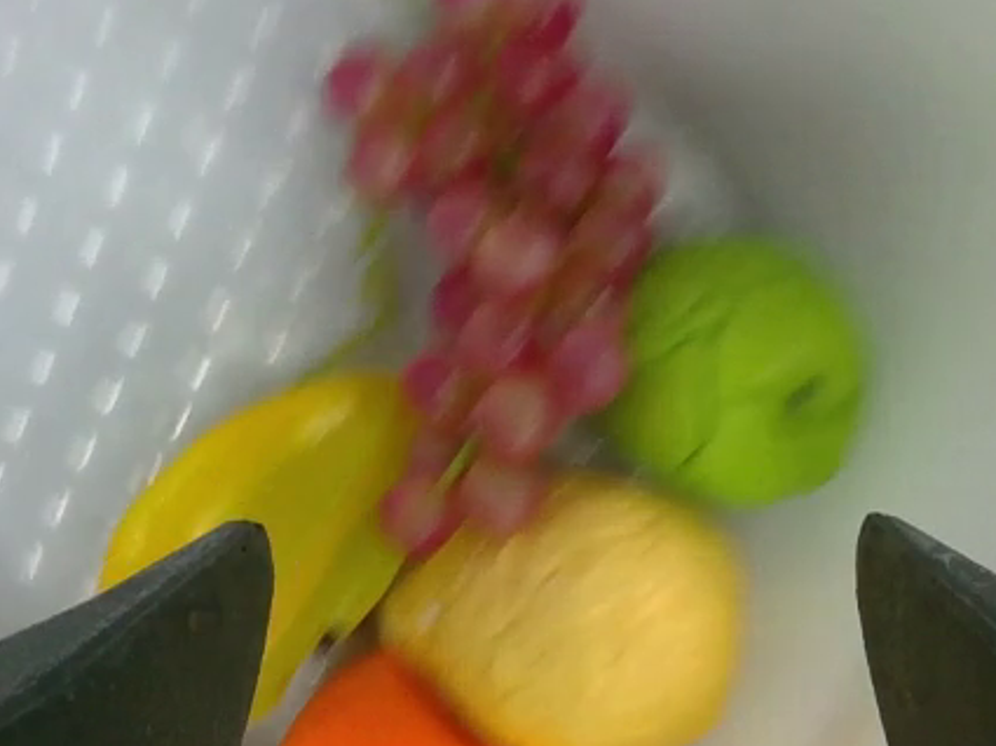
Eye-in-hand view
Query: If the green apple and the banana exchange spots in this image, where does the banana sit relative to the green apple, left or right?
Result: right
Query: If the green apple and the lemon swapped places, on which side of the green apple would the lemon then be in the image, left or right?
Result: right
Query: If you faced the camera, which of your ears, right or left, would be farther from the banana?
Result: left
Query: Sliding a ruler held flat across the picture from its bottom edge upward, which of the lemon or the banana does the ruler reach first?
Result: the lemon
Query: If the screen darkens row by row starting at the bottom, which of the green apple or the lemon goes dark first?
Result: the lemon
